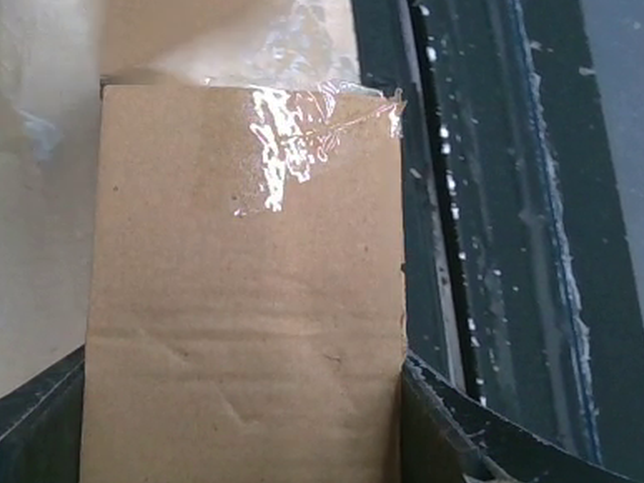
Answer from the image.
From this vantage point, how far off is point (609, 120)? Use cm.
37.2 centimeters.
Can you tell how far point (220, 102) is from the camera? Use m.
0.130 meters.
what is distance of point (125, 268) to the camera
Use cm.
12.2 centimeters.
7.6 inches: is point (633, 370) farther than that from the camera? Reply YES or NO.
YES.
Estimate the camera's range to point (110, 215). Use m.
0.123 meters.
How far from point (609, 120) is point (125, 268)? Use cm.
32.8 centimeters.
